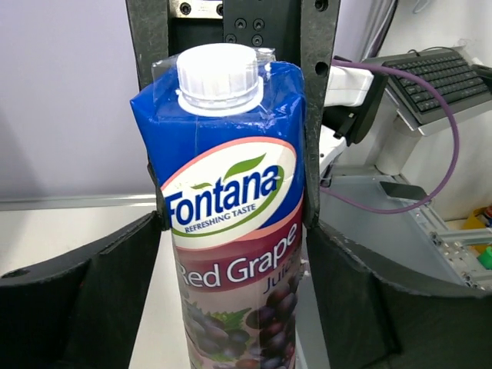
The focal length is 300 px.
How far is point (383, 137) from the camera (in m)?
0.915
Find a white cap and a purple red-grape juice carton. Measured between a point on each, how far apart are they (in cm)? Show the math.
White cap: at (221, 84), depth ~ 10.0 cm
Purple red-grape juice carton: at (221, 118), depth ~ 10.2 cm
Difference across the image ~ 1.1 cm
Depth difference = 10.2 - 10.0 = 0.2 cm
Straight-line distance = sqrt(difference across the image**2 + depth difference**2) = sqrt(1.1**2 + 0.2**2) = 1.1 cm
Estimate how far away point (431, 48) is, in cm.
75.1
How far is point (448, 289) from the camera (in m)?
0.064
